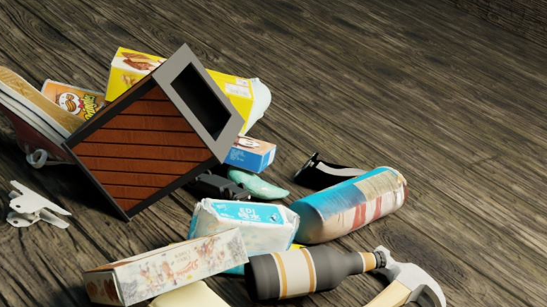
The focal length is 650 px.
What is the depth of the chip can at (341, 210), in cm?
100.7
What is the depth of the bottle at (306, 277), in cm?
82.7
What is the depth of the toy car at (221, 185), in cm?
98.6
